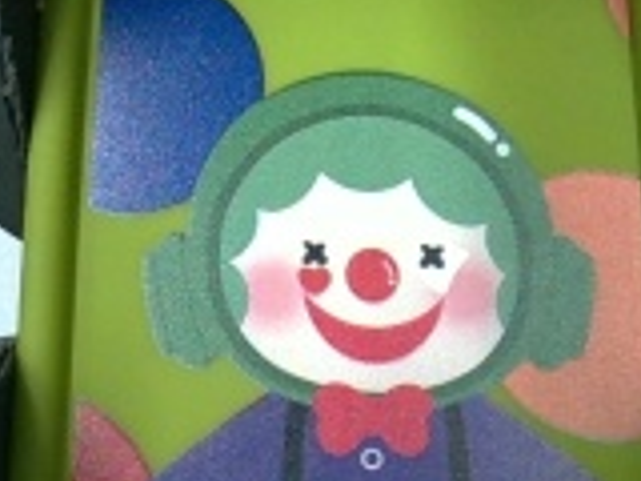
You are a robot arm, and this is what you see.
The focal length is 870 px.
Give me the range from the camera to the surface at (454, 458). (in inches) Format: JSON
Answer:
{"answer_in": 3.1}
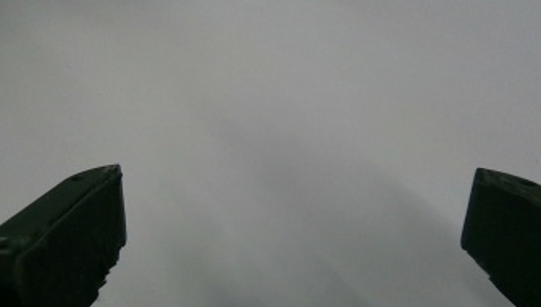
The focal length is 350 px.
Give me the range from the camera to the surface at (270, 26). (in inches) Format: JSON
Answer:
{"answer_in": 9.2}
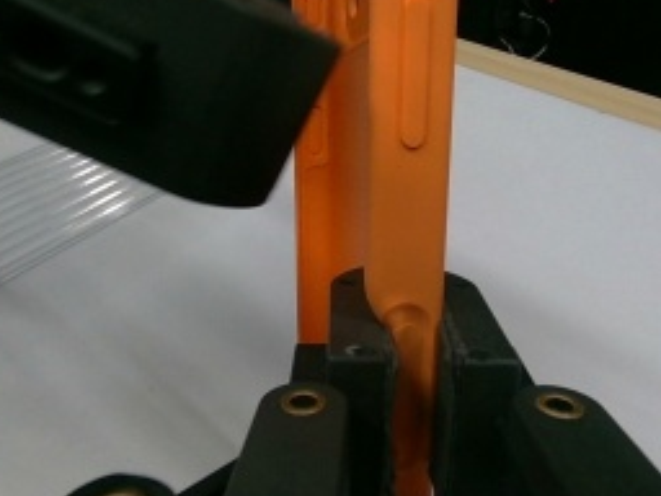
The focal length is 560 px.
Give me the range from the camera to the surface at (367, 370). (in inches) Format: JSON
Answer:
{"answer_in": 2.9}
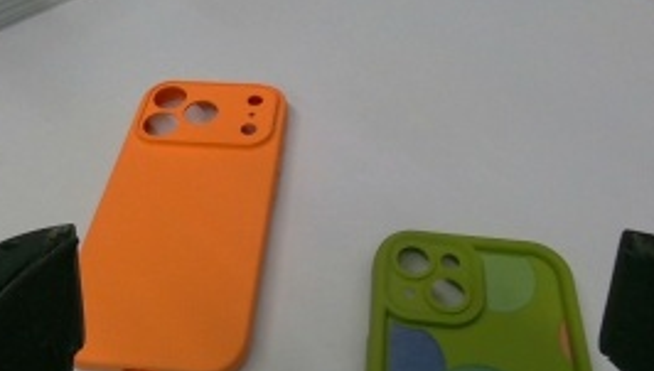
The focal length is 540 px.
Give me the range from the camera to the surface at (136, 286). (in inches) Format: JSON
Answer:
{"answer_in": 7.9}
